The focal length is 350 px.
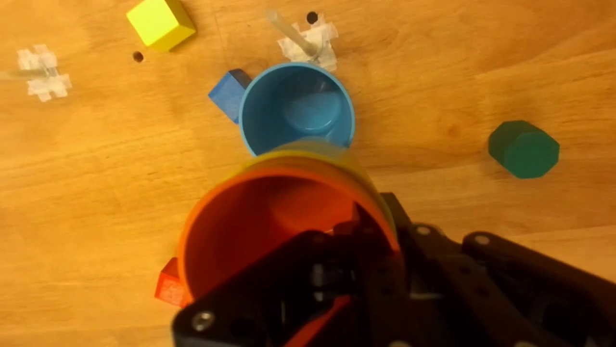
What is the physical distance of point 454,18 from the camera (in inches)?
10.80

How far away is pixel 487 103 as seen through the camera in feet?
0.96

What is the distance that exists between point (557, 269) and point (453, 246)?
0.097 feet

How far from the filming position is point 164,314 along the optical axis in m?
0.43

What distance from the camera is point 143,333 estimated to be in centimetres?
44.2

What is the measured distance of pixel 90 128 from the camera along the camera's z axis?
35.0 cm

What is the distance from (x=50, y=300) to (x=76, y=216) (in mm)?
141

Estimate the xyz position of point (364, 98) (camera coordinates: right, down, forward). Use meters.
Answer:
(0.047, -0.066, 0.305)

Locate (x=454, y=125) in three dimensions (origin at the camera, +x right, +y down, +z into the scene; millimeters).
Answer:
(125, -43, 303)

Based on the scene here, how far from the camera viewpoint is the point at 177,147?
13.58 inches

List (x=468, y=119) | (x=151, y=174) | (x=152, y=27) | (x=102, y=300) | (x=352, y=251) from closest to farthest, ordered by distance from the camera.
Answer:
(x=352, y=251)
(x=152, y=27)
(x=468, y=119)
(x=151, y=174)
(x=102, y=300)

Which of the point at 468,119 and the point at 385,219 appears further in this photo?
the point at 468,119

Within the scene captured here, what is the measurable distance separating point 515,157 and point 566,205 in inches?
3.75

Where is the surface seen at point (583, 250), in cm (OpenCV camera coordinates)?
(25.5, 7.0, 32.8)

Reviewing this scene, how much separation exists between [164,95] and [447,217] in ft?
0.95

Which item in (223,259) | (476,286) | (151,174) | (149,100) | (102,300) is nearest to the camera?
(476,286)

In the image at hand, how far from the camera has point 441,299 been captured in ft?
0.31

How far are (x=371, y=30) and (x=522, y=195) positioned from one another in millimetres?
199

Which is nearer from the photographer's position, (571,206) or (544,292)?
(544,292)

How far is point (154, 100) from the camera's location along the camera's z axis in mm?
330

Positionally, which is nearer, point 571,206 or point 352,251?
point 352,251

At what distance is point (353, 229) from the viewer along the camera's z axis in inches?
5.16

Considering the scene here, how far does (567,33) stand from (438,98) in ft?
0.33
